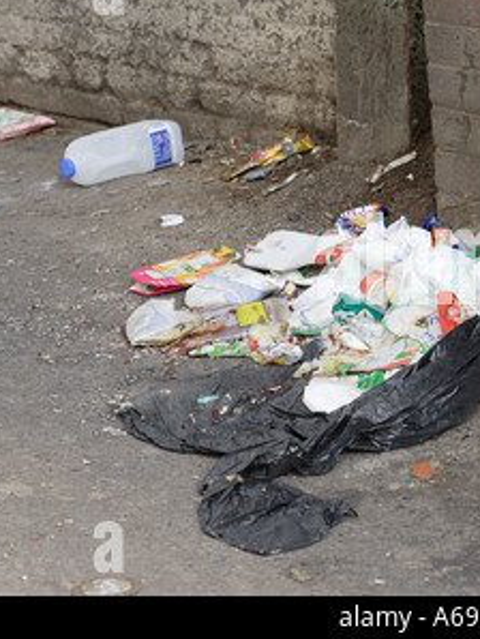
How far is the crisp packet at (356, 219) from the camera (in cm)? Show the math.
Endpoints: (335, 226), (384, 214)
Physical size ≈ 23.4 cm
Apparent size = √((384 - 335)² + (226 - 214)²) = 50 px
Focal length ≈ 1430 px
Depth = focal length × physical size / apparent size = 1430 × 23.4 / 50 = 669.2 cm
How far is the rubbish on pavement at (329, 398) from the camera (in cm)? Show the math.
Endpoints: (303, 391), (364, 391)
Physical size ≈ 21.7 cm
Apparent size = 364 - 303 = 61 px
Depth = focal length × physical size / apparent size = 1430 × 21.7 / 61 = 508.7 cm
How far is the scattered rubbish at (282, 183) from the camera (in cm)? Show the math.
Endpoints: (265, 194), (299, 172)
Physical size ≈ 20.9 cm
Apparent size = √((299 - 265)² + (194 - 172)²) = 40 px
Depth = focal length × physical size / apparent size = 1430 × 20.9 / 40 = 747.2 cm
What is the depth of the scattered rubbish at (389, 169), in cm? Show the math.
Endpoints: (367, 181), (416, 150)
Physical size ≈ 29.3 cm
Apparent size = √((416 - 367)² + (181 - 150)²) = 58 px
Depth = focal length × physical size / apparent size = 1430 × 29.3 / 58 = 722.4 cm
